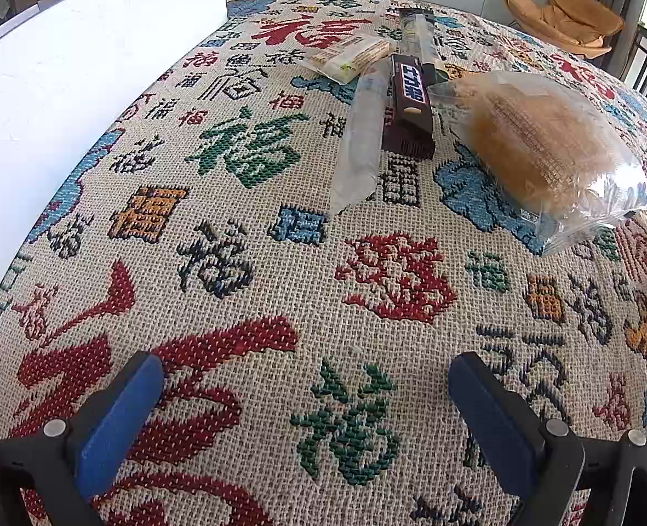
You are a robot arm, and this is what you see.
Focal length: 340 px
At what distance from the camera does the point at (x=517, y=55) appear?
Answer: approx. 308 mm
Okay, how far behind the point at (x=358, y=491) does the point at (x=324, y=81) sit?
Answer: approx. 128 mm
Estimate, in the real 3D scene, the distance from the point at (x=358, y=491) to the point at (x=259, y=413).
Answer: approx. 41 mm
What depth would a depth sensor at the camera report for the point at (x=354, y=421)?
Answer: approx. 102 mm
